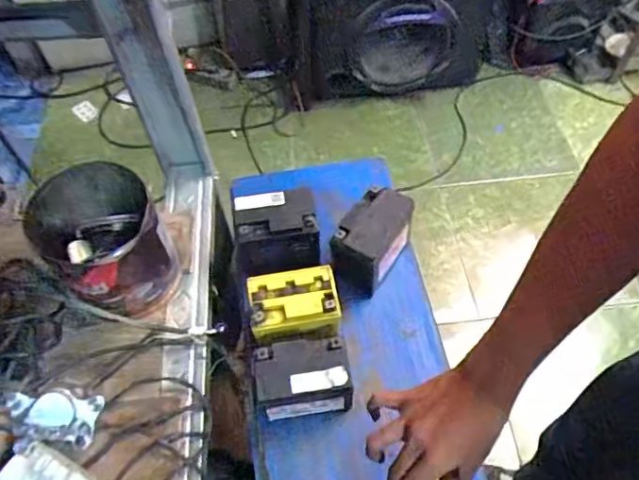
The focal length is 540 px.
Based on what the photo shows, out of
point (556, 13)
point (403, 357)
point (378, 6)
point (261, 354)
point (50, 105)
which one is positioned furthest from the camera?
point (50, 105)

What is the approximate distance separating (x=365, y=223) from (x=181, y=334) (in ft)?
0.915

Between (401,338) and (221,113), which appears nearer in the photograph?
(401,338)

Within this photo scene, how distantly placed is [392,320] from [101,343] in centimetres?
37.6

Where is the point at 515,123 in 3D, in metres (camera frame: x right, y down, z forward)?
(0.555, -0.329, 1.520)

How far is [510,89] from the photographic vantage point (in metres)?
1.580

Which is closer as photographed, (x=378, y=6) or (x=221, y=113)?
(x=378, y=6)

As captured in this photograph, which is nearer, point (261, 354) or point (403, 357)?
point (261, 354)

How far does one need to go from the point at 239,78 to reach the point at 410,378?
123.0cm

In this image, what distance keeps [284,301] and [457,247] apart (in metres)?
0.777

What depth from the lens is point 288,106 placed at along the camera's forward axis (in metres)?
1.673

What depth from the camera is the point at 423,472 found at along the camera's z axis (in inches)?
18.61

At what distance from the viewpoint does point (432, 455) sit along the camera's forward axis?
47.2 centimetres

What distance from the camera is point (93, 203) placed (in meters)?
0.682

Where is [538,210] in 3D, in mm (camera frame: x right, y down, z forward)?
(560, -76, 1374)

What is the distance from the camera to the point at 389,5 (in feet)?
4.386

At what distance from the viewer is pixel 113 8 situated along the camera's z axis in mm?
657

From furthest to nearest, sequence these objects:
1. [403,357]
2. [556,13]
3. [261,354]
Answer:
[556,13] → [403,357] → [261,354]

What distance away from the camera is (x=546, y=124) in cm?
150.5

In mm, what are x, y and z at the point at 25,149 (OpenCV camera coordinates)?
(-864, -264, 1577)

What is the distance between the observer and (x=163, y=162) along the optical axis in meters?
0.853

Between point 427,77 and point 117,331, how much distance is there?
117.8 cm

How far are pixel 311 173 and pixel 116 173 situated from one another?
1.010ft
